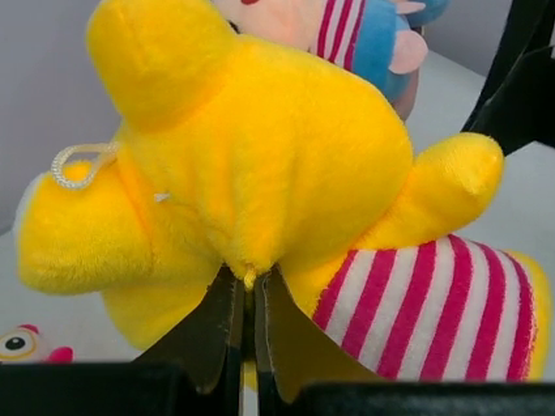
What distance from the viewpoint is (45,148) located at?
0.802 m

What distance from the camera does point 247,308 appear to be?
0.108m

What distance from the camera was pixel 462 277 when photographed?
0.502 feet

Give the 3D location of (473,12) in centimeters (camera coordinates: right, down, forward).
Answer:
(36.8, -36.8, 97.9)

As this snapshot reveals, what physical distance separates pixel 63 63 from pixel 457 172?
2.400 feet

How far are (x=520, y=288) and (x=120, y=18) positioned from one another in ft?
0.444

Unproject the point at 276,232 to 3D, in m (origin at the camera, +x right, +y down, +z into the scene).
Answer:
(0.000, 0.006, 0.126)

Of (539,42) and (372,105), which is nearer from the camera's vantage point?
(372,105)

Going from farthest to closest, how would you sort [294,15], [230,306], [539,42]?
[294,15] → [539,42] → [230,306]

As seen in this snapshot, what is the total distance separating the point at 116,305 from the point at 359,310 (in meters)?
0.075

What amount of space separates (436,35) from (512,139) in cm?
85.2

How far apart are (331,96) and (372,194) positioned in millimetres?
30

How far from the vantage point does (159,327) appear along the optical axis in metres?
0.158

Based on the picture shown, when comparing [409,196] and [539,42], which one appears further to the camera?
[539,42]

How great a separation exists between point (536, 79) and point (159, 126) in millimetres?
237

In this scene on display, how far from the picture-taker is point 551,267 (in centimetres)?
71.0

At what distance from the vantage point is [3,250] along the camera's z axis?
0.791 m

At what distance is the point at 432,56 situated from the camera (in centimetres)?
105.2

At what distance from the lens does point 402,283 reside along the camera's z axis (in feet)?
0.493

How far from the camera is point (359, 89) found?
14.2 cm

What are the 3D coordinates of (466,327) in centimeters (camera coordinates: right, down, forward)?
(5.4, 3.4, 14.9)

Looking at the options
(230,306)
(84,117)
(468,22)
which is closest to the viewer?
(230,306)

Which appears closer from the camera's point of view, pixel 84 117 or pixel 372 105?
pixel 372 105
